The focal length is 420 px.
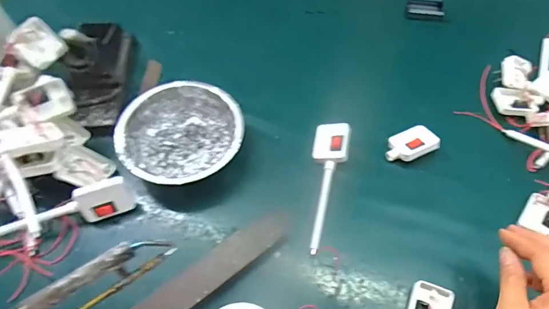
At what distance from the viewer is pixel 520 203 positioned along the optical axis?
43.2 cm

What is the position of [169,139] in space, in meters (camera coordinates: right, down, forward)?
(-0.118, -0.015, 0.501)

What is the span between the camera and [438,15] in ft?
1.888

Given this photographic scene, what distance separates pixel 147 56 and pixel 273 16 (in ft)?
0.578

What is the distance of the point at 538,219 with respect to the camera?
1.367 ft

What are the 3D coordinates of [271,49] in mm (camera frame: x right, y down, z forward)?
(-1, -139, 575)

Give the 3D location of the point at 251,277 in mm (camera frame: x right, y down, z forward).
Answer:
(-22, 120, 404)

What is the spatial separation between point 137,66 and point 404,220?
375 mm

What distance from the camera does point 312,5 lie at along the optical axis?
0.616 metres

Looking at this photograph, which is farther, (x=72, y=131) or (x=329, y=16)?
(x=329, y=16)

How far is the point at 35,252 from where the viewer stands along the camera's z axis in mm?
440

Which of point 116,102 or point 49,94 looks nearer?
point 49,94

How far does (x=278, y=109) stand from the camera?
522 millimetres

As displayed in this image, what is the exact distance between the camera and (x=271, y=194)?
46.0cm

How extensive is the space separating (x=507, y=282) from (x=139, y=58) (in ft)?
1.585

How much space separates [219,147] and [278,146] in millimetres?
66

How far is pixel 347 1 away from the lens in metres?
0.619

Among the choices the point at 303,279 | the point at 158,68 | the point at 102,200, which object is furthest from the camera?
the point at 158,68

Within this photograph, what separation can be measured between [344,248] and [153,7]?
409 mm

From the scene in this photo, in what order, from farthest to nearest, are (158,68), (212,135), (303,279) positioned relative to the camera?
(158,68) → (212,135) → (303,279)

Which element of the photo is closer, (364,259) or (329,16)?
(364,259)

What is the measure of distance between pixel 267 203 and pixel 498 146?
0.282 metres

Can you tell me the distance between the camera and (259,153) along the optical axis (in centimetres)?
49.0
